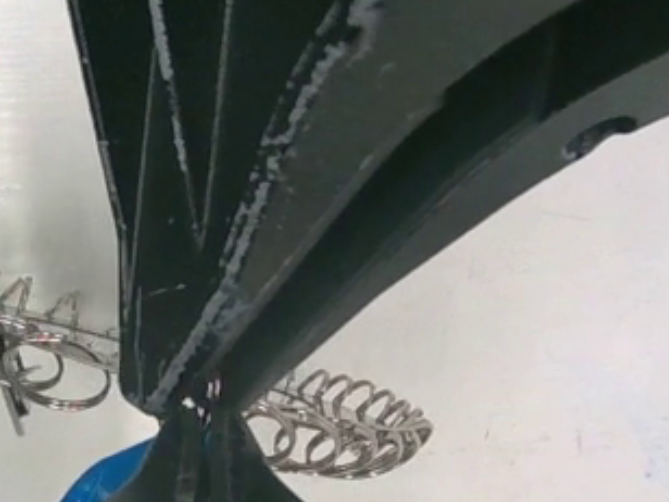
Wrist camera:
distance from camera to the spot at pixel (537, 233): 37.4 cm
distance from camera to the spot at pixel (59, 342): 29.5 cm
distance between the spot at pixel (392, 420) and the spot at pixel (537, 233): 10.3 cm
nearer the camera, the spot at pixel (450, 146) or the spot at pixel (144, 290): The spot at pixel (450, 146)
